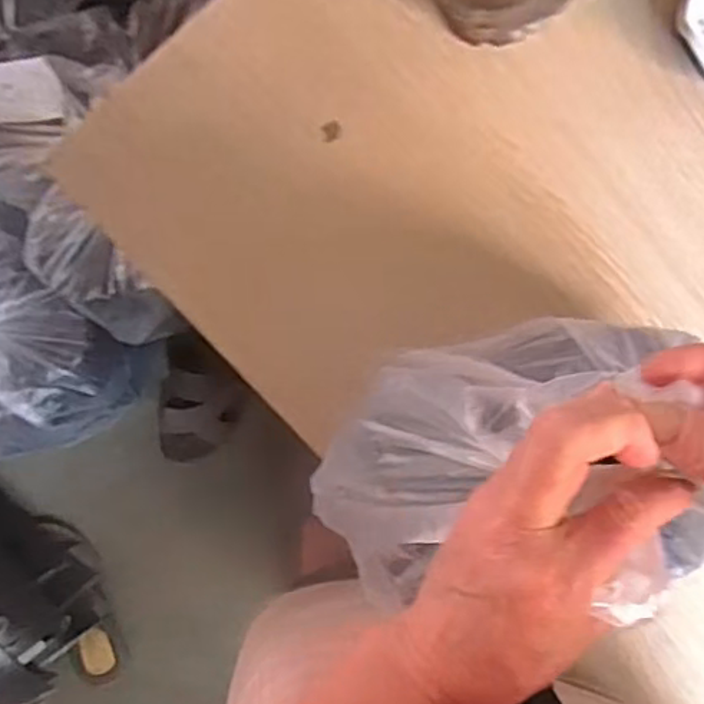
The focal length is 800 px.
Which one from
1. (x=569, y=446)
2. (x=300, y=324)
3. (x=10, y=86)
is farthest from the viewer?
(x=10, y=86)

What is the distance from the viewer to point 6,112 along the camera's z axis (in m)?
0.84

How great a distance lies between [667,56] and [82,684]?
1.15 meters

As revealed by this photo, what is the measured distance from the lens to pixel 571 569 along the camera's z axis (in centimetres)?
27.0

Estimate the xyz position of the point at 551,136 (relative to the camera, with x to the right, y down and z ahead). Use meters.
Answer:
(0.136, -0.139, 0.560)

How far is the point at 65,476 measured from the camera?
1258 millimetres

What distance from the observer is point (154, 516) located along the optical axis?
4.121ft

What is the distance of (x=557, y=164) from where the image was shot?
55.9cm

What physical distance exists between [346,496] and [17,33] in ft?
1.91

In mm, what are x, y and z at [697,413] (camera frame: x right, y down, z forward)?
(133, 23, 295)

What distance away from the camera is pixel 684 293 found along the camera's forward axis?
551mm

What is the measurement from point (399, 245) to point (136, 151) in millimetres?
171

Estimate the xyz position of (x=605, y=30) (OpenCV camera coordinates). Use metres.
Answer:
(0.172, -0.207, 0.565)

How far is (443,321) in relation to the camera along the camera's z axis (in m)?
0.56

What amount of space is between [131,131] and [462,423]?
30.5 cm

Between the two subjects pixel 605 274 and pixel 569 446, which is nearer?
pixel 569 446

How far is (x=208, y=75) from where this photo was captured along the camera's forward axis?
0.56 m

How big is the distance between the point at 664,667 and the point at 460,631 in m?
0.31

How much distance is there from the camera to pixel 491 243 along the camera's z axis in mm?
558

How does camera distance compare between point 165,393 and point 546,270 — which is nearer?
point 546,270

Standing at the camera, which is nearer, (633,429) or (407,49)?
(633,429)

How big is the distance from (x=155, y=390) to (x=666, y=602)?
2.903 feet

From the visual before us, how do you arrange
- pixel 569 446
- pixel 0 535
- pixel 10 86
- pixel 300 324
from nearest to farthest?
pixel 569 446 → pixel 300 324 → pixel 10 86 → pixel 0 535
